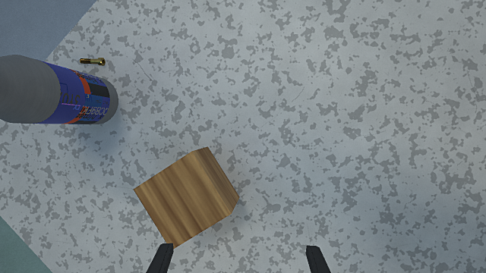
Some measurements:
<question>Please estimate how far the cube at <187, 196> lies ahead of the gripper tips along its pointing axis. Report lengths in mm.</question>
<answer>The cube at <187, 196> is 86 mm ahead.</answer>
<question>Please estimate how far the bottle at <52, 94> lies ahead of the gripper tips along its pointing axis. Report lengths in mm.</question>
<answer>The bottle at <52, 94> is 90 mm ahead.</answer>
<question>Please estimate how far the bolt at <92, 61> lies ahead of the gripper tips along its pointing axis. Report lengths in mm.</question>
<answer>The bolt at <92, 61> is 179 mm ahead.</answer>
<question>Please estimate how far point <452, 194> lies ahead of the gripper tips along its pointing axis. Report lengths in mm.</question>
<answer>Point <452, 194> is 115 mm ahead.</answer>
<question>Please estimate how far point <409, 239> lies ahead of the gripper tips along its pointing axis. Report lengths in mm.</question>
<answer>Point <409, 239> is 106 mm ahead.</answer>
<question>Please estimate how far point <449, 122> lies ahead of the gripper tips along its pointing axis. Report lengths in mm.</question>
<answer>Point <449, 122> is 134 mm ahead.</answer>
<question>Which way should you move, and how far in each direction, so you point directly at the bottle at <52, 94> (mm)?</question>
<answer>I'd say 130 mm to the left and 54 mm up.</answer>
